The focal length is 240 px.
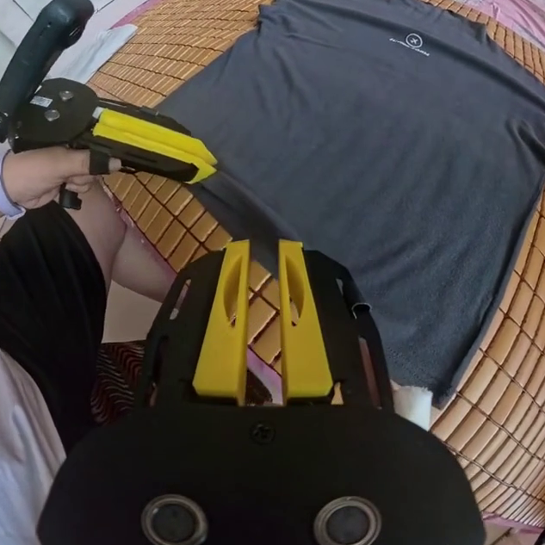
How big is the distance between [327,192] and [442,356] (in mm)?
160

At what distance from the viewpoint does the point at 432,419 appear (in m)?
0.149

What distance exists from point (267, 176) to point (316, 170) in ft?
0.146

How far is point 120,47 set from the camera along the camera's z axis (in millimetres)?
377

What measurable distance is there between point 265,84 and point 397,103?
15.3cm

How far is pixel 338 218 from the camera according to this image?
7.38 inches

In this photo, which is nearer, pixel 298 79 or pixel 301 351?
pixel 301 351

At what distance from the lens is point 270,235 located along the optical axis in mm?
196

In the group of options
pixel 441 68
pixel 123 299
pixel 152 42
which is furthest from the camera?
pixel 123 299

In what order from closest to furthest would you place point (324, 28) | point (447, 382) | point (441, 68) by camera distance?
point (447, 382) < point (441, 68) < point (324, 28)

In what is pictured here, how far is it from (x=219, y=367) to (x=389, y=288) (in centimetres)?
14.6

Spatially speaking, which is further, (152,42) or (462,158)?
(152,42)

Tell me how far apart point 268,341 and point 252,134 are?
0.644ft

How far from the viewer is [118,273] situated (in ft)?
1.303

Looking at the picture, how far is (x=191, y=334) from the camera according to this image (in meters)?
0.074

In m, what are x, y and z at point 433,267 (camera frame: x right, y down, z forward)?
(0.124, -0.001, 0.165)

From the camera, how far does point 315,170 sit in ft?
0.653

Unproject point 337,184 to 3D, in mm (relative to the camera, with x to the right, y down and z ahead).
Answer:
(56, -73, 193)

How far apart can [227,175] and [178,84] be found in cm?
20.9

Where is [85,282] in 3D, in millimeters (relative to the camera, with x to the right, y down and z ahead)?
(-256, 22, 274)

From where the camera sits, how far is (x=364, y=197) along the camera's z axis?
0.610 feet

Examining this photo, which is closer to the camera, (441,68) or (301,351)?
(301,351)

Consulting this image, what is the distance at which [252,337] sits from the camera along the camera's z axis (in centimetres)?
19.1
